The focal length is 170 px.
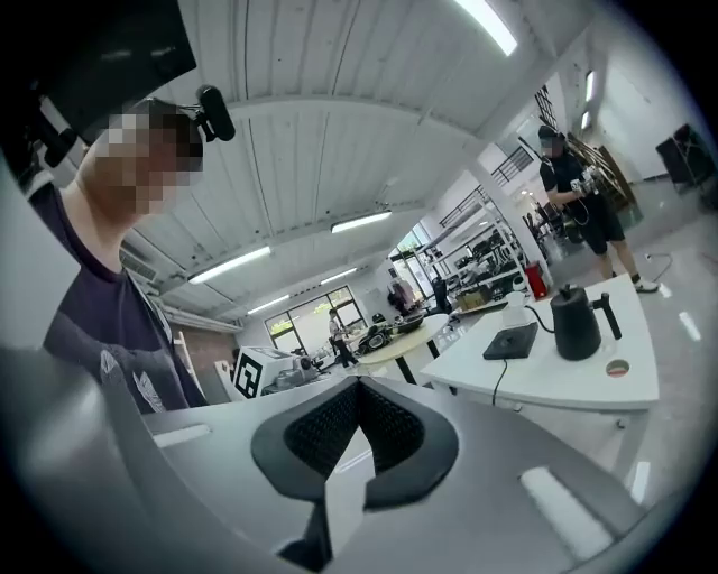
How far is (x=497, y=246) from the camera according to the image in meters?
2.245

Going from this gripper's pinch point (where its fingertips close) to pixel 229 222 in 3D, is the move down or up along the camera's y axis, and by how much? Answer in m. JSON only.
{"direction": "up", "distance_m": 0.910}

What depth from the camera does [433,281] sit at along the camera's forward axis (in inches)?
134.09

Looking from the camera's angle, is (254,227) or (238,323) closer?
(254,227)

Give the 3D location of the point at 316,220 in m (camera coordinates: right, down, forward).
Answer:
(-0.700, -1.181, 2.638)

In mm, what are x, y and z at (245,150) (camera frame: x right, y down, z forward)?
(-1031, -1274, 1092)

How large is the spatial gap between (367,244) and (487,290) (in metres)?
3.199

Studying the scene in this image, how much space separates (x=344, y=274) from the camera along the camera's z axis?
16.834ft

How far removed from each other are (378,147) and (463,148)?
6.298ft

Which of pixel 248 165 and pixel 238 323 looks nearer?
pixel 248 165

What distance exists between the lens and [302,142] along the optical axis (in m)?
1.321

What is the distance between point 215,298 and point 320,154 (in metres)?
3.555

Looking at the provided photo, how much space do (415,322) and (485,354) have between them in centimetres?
114.7

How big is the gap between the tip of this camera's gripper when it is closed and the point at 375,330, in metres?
1.638

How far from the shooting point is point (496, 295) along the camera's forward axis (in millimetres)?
2619

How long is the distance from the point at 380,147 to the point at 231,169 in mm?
1748

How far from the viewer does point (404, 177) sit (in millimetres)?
2566

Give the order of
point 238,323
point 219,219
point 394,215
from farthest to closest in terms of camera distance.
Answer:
point 238,323
point 394,215
point 219,219

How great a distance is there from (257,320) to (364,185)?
4.890 metres

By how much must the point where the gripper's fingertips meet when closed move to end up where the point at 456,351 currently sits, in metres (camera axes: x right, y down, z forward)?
(0.474, 0.237, 0.623)

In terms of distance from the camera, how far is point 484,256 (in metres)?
2.532

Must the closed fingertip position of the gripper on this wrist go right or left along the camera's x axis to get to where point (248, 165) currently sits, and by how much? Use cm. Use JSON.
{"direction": "left", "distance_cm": 106.8}

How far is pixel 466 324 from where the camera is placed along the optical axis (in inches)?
119.29

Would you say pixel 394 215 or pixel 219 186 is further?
pixel 394 215

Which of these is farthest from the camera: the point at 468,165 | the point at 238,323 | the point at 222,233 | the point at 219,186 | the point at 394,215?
the point at 238,323

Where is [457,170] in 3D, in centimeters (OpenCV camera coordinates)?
(190.6, -235.3, 261.9)

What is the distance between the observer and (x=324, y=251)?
3854 millimetres
